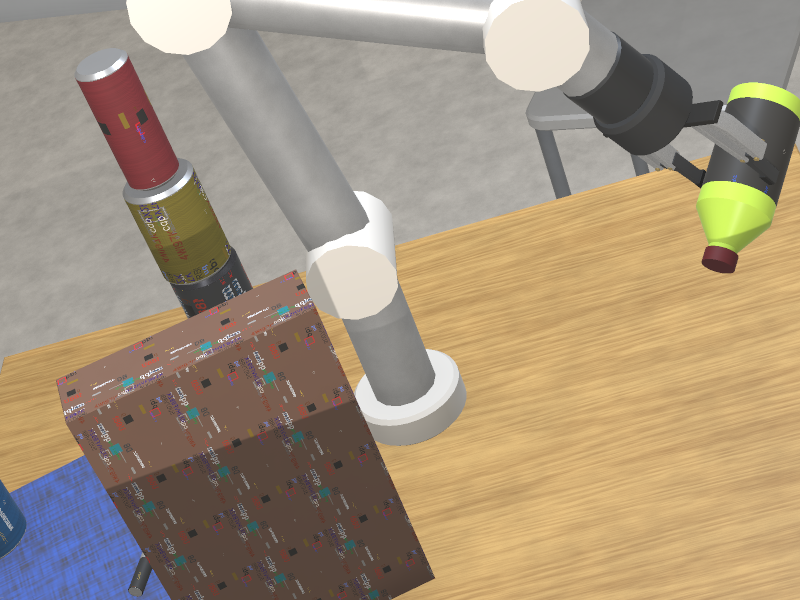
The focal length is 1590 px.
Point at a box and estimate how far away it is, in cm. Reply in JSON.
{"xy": [246, 457], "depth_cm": 124.7}
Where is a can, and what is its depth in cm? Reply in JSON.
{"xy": [180, 227], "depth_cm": 154.2}
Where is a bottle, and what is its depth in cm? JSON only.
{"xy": [738, 186], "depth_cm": 138.4}
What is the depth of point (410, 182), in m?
3.54
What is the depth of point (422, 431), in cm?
150.8
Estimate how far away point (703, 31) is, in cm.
275.2
